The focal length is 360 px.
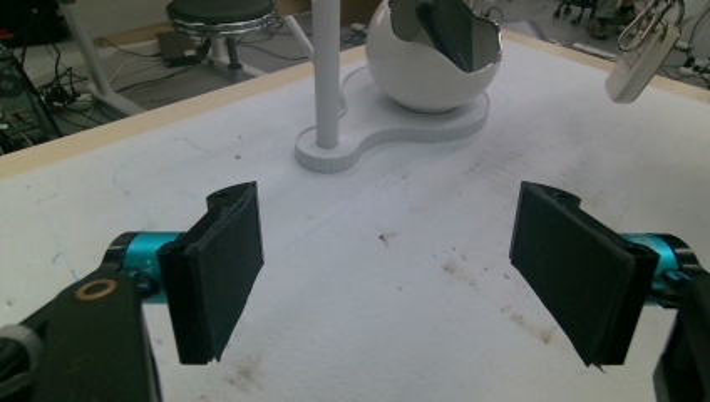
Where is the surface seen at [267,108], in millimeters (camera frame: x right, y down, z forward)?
(-97, -102, 399)

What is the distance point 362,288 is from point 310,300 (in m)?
0.034

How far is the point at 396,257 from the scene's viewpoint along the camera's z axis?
25.5cm

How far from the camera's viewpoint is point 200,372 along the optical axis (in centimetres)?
19.2

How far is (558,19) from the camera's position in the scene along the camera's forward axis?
2889mm

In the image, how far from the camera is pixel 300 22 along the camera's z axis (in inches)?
98.91

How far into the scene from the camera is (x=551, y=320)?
224mm

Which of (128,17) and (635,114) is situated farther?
(128,17)

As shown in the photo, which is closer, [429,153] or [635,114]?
[429,153]

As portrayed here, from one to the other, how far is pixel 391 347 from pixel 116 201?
23.5 cm

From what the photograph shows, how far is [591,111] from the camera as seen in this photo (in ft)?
1.418

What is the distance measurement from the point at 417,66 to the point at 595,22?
124.79 inches

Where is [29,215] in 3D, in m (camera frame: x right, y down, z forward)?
(-0.241, 0.010, 0.267)

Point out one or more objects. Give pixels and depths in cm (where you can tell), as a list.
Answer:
- hanging tag (637, 71)
- post (327, 67): 27.9 cm
- white cup (419, 76): 33.0 cm

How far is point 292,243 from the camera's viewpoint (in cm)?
25.9

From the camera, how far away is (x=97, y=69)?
1467mm

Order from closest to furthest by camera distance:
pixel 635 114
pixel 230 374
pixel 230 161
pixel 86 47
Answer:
1. pixel 230 374
2. pixel 230 161
3. pixel 635 114
4. pixel 86 47

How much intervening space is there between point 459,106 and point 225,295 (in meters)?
0.340
